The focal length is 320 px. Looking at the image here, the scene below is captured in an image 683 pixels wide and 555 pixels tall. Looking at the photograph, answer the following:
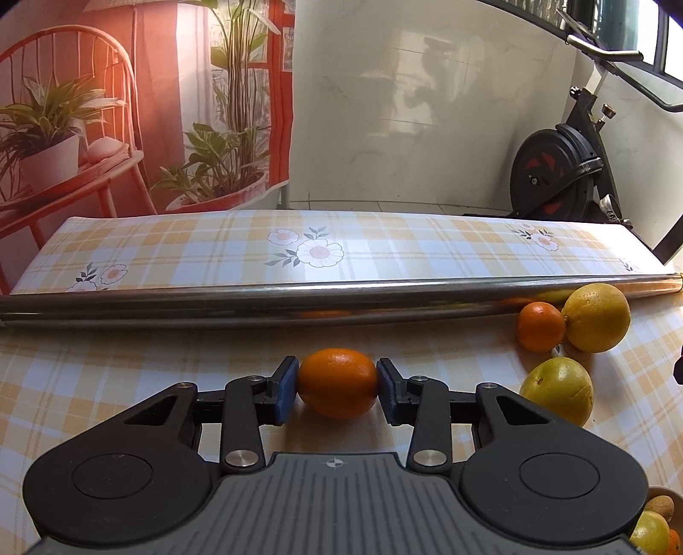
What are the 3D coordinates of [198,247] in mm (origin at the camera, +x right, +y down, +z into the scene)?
(-119, -36, 259)

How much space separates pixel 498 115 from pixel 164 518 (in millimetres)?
1536

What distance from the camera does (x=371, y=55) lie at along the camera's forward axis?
0.93 meters

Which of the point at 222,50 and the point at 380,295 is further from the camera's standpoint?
the point at 222,50

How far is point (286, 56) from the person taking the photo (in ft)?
2.44

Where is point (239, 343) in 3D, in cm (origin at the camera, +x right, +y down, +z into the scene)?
(-5.8, 3.3, 18.6)

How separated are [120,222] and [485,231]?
40.9cm

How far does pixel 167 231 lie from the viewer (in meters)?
0.28

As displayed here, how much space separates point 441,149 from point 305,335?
1.30 metres

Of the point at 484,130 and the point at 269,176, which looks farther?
the point at 484,130

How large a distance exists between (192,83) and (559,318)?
0.81 m

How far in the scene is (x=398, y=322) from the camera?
0.21 metres

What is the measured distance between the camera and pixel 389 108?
1088mm

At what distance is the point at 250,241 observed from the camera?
269mm

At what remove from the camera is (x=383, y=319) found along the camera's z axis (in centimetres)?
19.7

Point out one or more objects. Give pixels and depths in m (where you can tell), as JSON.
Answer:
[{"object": "large yellow citrus", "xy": [596, 318], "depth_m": 0.170}, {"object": "exercise bike", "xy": [559, 170], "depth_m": 0.908}, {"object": "yellow-green fruit", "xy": [557, 391], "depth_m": 0.128}, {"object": "checked tablecloth", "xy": [127, 376], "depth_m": 0.158}, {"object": "bowl", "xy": [668, 503]}, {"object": "long metal pole", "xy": [298, 303], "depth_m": 0.187}]

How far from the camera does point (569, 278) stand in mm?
216

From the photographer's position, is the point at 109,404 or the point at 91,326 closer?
the point at 109,404
